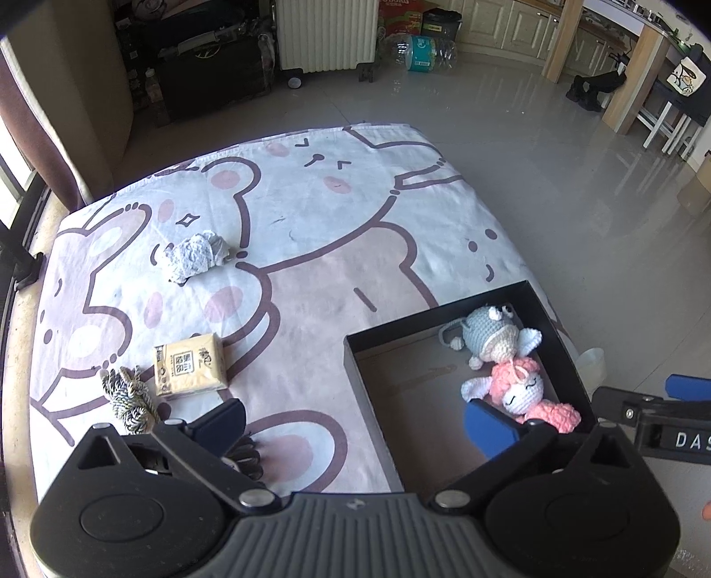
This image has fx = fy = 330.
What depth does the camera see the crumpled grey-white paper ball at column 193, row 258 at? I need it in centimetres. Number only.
34.3
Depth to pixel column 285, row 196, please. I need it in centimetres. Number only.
43.6
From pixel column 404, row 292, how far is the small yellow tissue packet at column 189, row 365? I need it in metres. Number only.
0.242
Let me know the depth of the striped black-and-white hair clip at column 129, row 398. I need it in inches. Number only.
10.6
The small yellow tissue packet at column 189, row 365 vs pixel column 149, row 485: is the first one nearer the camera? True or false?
false
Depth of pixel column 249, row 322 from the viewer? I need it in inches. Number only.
13.5
